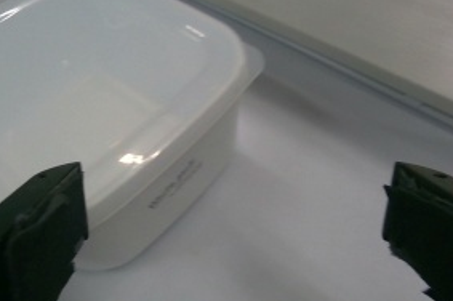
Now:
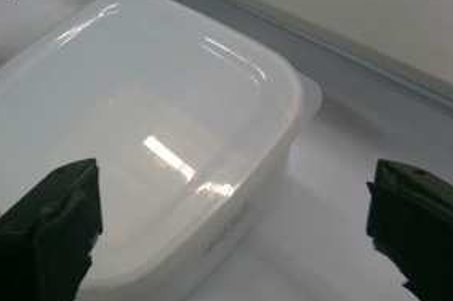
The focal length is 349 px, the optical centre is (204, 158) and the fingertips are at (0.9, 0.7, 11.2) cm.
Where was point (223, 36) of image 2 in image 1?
[171, 7]
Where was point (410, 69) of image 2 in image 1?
[350, 56]
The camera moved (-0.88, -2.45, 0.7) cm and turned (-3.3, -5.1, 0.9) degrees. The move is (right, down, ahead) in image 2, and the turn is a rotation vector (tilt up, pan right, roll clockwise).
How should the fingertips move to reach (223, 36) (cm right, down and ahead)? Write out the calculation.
Match in image 1: (171, 7)
Lens distortion: small
With the camera's turn undone = (171, 7) rotated by (3.3, 5.1, -0.9) degrees = (199, -16)
Parallax in y = -16 - 36 = -52 px
Pixels from centre = -16 - 158 = -174 px
Depth = (focal length · move down - pixels from centre · move ahead) / parallax = (349 · (-2.45) - (-174) · 0.7) / (-52) = (-855.05 - (-121.8)) / (-52) = -733.25 / (-52) = 14.1 cm
Right of the camera = (x - centre x) · depth / focal length = (223 - 204) · 14.1 / 349 = 0.8 cm
Down from the camera = (y - centre y) · depth / focal length = (36 - 158) · 14.1 / 349 = -4.9 cm
Offset = (right, down, depth) - fingertips = (0.8, -4.9, 14.1) - (0.9, 0.7, 11.2) = (-0.1, -5.6, 2.9) cm
Between the fingers? no
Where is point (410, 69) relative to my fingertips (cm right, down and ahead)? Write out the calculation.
Match in image 1: (350, 56)
Lens distortion: small
With the camera's turn undone = (350, 56) rotated by (3.3, 5.1, -0.9) degrees = (389, 26)
Parallax in y = 26 - 69 = -43 px
Pixels from centre = 26 - 158 = -132 px
Depth = (focal length · move down - pixels from centre · move ahead) / parallax = (349 · (-2.45) - (-132) · 0.7) / (-43) = (-855.05 - (-92.4)) / (-43) = -762.65 / (-43) = 17.7 cm
Right of the camera ≈ 10.6 cm
Down from the camera ≈ -4.5 cm
Offset = (right, down, depth) - fingertips = (10.6, -4.5, 17.7) - (0.9, 0.7, 11.2) = (9.7, -5.2, 6.5) cm
Between the fingers? no
